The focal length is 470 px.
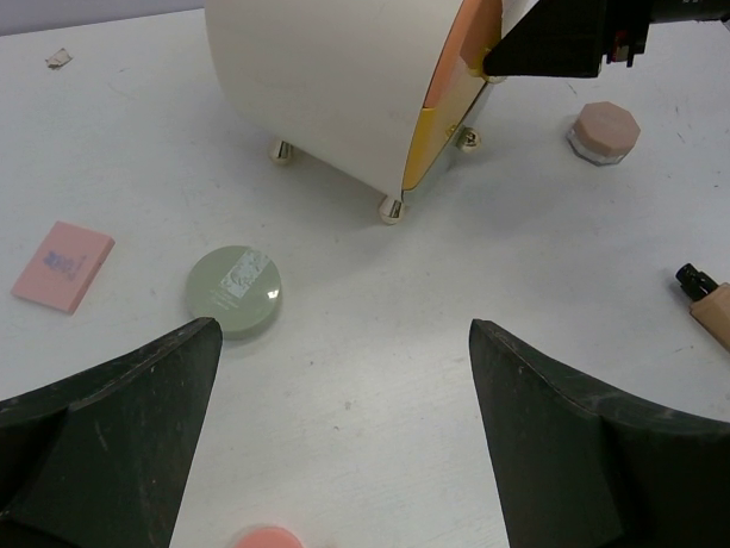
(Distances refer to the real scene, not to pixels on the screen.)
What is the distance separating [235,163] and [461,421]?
0.318 metres

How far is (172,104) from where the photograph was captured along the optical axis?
1.592 ft

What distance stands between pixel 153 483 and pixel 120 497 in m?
0.014

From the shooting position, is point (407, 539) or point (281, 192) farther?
point (281, 192)

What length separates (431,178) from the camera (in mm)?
472

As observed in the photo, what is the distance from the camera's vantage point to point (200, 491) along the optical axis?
1.097 feet

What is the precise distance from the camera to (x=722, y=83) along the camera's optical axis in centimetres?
58.0

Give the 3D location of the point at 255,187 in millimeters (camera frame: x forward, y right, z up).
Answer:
(450, -106, 83)

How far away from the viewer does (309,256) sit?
424mm

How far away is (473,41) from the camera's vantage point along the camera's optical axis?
27.9 cm

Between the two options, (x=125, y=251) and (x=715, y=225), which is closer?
(x=125, y=251)

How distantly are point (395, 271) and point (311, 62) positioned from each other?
0.652 ft

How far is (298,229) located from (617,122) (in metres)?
0.355

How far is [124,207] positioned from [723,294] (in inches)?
21.45

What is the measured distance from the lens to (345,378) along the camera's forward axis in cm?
38.0

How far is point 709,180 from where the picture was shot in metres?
0.509

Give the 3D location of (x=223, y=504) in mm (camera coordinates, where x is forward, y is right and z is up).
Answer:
(332, -102, -166)

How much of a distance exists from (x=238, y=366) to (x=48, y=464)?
31.5cm

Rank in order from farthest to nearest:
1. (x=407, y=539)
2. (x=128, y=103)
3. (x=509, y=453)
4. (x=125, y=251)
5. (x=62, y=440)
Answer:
(x=128, y=103), (x=125, y=251), (x=407, y=539), (x=509, y=453), (x=62, y=440)

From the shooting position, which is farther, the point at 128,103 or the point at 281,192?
the point at 128,103

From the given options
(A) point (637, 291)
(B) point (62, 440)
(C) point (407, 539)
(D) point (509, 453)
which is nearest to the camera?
(B) point (62, 440)

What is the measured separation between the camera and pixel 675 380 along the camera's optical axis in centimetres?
40.5

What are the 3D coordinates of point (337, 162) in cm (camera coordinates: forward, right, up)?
(36.5, -2.1, 8.7)
